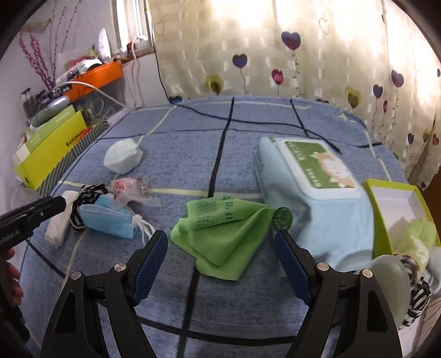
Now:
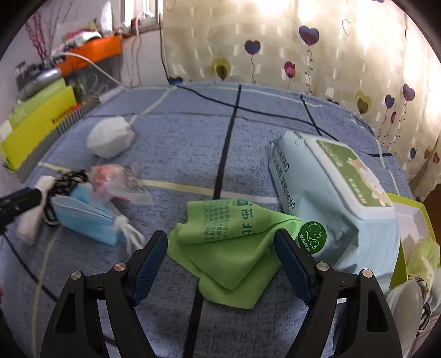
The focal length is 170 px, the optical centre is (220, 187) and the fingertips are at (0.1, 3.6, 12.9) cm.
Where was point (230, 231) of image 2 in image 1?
[216, 218]
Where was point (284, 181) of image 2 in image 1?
[262, 179]
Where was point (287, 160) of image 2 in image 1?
[262, 161]
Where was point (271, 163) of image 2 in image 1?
[255, 166]
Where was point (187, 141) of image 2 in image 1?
[186, 154]
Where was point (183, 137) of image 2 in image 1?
[183, 151]
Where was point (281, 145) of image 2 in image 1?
[259, 149]
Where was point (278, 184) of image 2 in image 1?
[260, 182]
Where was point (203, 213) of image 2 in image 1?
[198, 208]
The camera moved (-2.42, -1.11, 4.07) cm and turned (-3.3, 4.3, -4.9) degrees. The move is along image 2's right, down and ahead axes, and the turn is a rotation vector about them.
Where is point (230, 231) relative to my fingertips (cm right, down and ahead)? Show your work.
Same point in image 1: (216, 218)
Lens distortion: small
Without the rotation = (216, 218) rotated by (3.3, -4.3, 4.9) degrees = (201, 207)
Shift in x = 201 - 230 = -29 px
Pixels from centre = 201 - 220 = -19 px
Depth = (focal length * move right - pixels from centre * move ahead) / shift = (170 * (-2.42) - (-19) * 4.07) / (-29) = (-411.4 - (-77.33)) / (-29) = -334.07 / (-29) = 11.5 cm
Right of the camera ~ 0.8 cm
Down from the camera ~ 3.1 cm
From the fingertips = (right, down, depth) - fingertips = (0.8, 3.1, 11.5) - (0.1, 3.6, 12.9) = (0.7, -0.5, -1.4) cm
Between the fingers? yes
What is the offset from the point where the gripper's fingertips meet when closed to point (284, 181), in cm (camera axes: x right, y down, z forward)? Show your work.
Same point in image 1: (262, 179)
Lens distortion: too large to triangulate
Estimated depth ~ 14.3 cm
Right of the camera ~ 5.8 cm
Down from the camera ~ -0.5 cm
From the fingertips = (right, down, depth) - fingertips = (5.8, -0.5, 14.3) - (0.1, 3.6, 12.9) = (5.7, -4.1, 1.4) cm
Between the fingers? no
